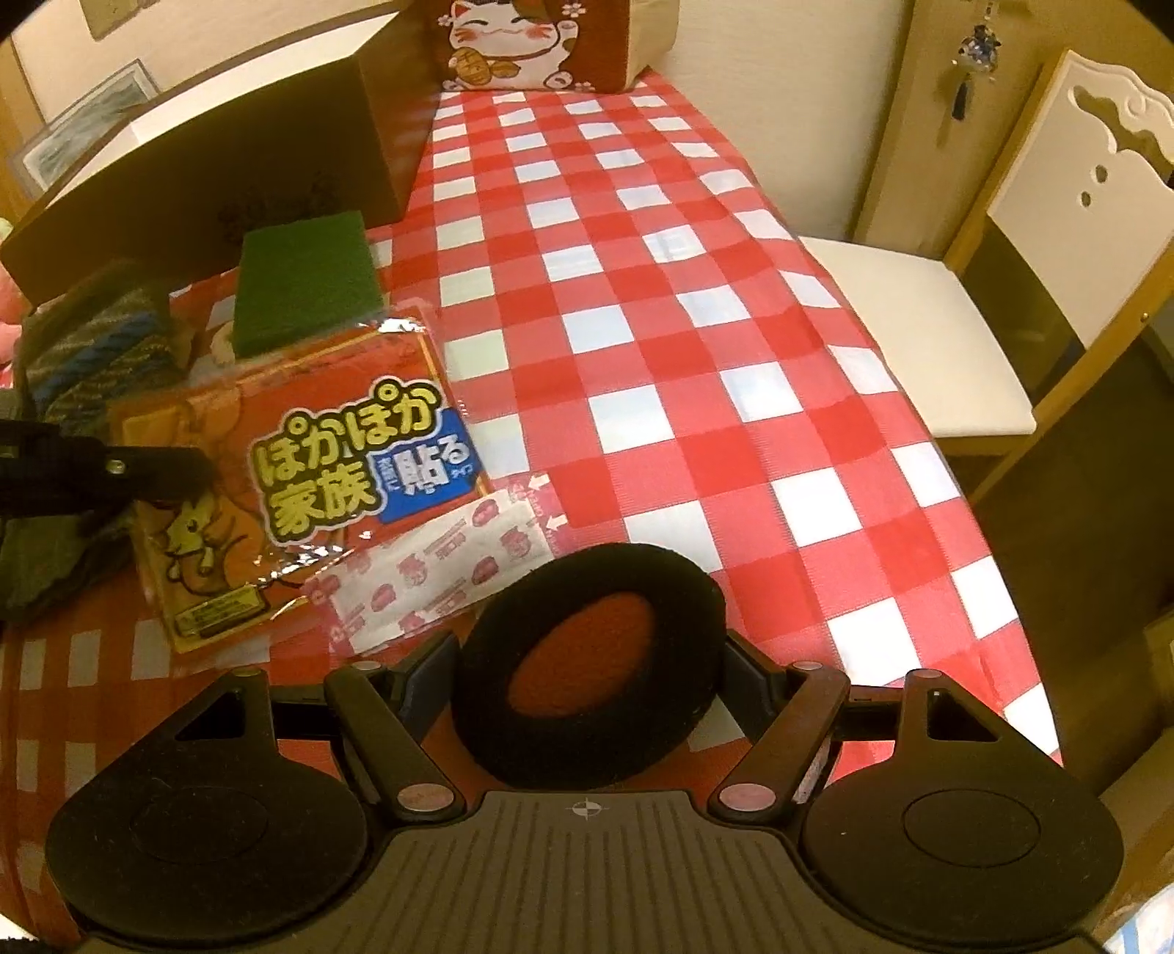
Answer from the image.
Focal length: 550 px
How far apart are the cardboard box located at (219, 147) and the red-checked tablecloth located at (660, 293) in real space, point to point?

0.270m

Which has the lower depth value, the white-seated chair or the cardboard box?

the cardboard box

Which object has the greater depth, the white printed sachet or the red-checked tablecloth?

the red-checked tablecloth

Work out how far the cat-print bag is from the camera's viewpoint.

0.347m

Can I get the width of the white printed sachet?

0.030m

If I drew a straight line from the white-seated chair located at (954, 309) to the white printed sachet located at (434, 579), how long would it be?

0.909m

